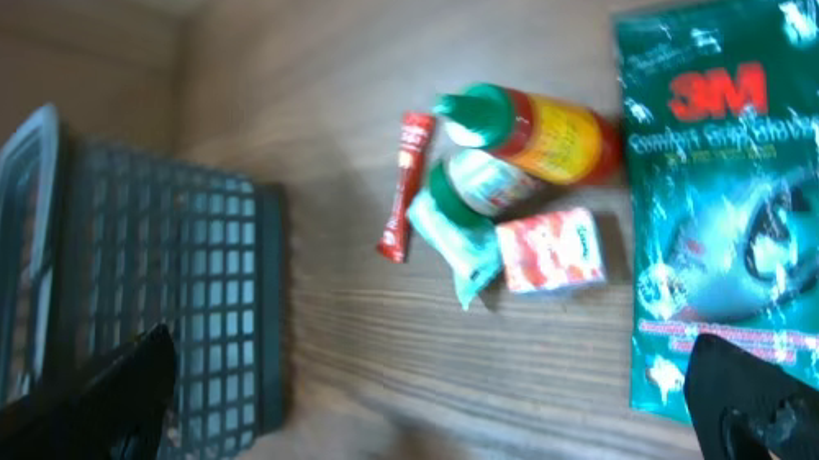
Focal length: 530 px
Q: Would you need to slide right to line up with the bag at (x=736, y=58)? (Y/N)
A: Y
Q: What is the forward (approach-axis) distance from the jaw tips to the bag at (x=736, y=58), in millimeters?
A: Still 276 mm.
